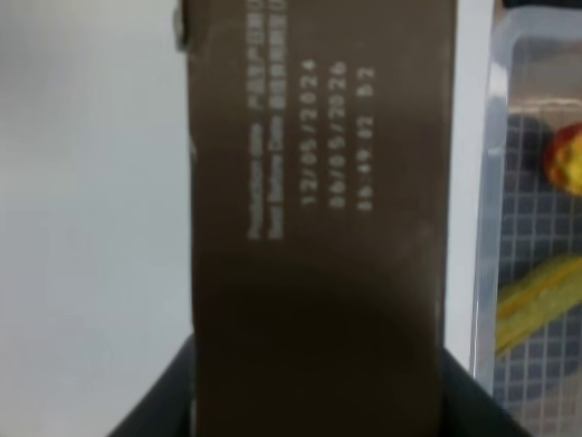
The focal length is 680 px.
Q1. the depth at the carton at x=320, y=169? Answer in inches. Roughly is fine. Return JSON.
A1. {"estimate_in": 3}

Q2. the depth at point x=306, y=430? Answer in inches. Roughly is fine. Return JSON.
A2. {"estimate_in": 3}

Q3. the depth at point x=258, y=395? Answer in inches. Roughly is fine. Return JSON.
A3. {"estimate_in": 3}

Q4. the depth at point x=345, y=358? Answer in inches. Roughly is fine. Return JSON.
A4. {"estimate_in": 3}

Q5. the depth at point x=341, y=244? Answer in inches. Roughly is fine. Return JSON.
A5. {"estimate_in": 3}

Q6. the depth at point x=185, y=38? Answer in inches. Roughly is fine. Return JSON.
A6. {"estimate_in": 3}

